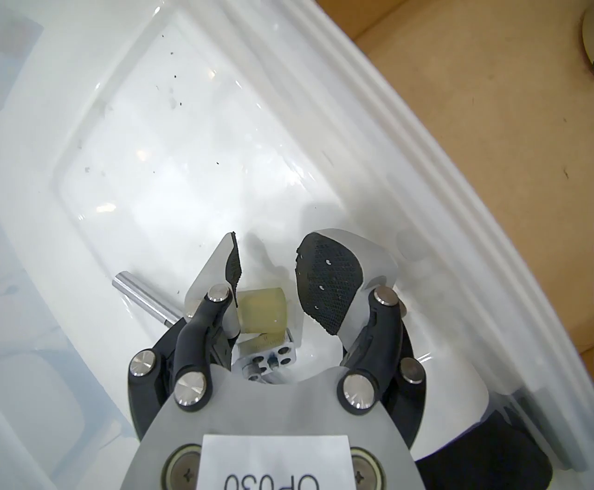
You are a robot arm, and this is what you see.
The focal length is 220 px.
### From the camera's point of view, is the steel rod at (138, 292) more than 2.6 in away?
yes

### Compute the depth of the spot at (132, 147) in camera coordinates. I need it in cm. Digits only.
14.1

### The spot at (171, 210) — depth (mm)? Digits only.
142

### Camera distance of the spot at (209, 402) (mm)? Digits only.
57

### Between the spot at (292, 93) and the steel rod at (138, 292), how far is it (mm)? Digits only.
168

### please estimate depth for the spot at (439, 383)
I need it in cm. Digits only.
11.9

